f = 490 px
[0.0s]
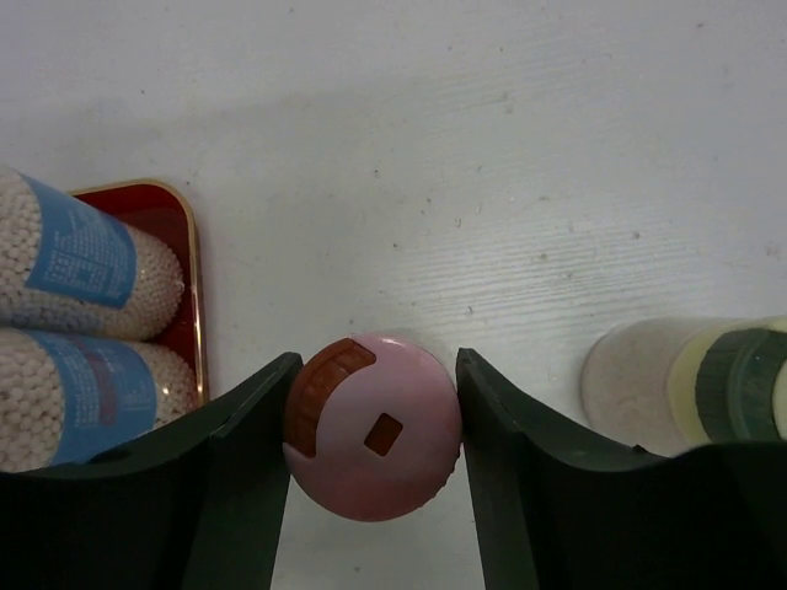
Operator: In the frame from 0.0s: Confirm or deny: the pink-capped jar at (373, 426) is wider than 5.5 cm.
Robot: No
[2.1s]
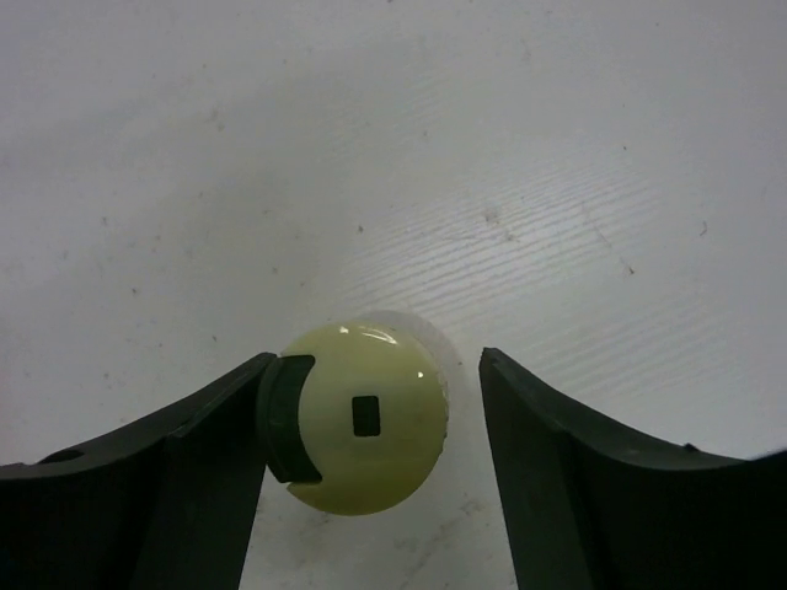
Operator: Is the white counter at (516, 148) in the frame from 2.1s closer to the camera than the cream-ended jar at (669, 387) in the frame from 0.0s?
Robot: No
